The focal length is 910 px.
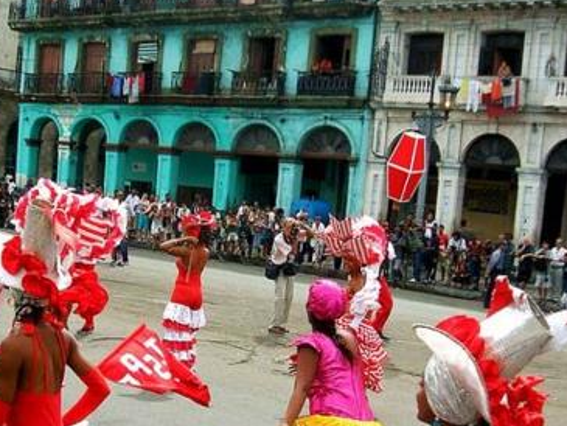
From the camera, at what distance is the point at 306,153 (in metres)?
29.5

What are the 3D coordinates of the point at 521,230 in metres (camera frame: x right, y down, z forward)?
(6.50, 0.49, 25.02)

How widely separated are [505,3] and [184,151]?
1348cm

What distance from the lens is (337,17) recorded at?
94.4ft

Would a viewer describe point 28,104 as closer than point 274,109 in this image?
No

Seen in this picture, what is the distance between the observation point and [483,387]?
3.01m

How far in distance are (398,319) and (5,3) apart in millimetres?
45329

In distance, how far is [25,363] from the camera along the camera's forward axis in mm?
3939

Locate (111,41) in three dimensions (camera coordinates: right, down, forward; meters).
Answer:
(-6.63, -6.60, 34.86)

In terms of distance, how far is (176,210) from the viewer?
1137 inches

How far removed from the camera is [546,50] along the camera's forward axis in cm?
2472

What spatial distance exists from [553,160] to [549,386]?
14.5m

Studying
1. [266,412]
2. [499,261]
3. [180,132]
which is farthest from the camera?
[180,132]

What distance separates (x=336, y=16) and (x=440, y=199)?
22.5ft

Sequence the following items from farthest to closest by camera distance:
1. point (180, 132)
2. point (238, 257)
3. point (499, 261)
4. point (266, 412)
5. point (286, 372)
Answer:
point (180, 132), point (238, 257), point (499, 261), point (286, 372), point (266, 412)

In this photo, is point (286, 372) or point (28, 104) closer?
point (286, 372)

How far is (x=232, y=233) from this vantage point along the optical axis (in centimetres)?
2695

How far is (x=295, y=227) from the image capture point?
1269cm

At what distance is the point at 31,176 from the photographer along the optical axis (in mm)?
38916

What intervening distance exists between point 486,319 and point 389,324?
1234 centimetres

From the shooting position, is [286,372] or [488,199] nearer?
[286,372]

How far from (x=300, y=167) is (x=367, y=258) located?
20693 millimetres

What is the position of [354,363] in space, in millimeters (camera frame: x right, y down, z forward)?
(379, 796, 4843)
